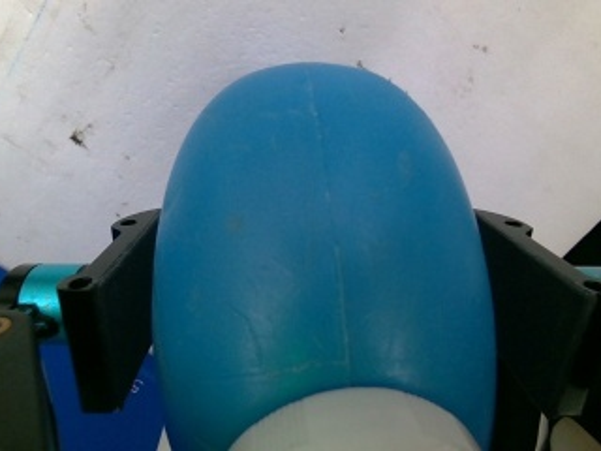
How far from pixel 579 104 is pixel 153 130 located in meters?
0.22

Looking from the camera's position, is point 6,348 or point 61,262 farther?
point 61,262

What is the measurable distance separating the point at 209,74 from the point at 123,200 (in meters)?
0.08

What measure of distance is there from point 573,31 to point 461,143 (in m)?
0.07

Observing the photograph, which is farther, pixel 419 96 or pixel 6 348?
pixel 419 96

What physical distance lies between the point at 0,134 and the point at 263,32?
0.458ft

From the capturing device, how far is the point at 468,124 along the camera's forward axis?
217 millimetres

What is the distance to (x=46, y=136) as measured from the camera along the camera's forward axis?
19.7cm

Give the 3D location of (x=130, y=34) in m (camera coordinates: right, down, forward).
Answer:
(-0.080, -0.090, 0.187)

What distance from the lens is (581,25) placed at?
20.6 centimetres

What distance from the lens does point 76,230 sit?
0.699 feet

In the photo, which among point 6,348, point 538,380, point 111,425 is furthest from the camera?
point 111,425

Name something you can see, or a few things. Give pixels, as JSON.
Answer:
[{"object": "bottle", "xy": [322, 254]}]

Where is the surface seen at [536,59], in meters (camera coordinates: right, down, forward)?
(0.118, -0.083, 0.209)

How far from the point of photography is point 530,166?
0.23 m

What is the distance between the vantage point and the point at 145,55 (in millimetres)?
190

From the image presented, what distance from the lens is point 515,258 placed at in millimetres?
87

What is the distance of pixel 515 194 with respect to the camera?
23.2 cm
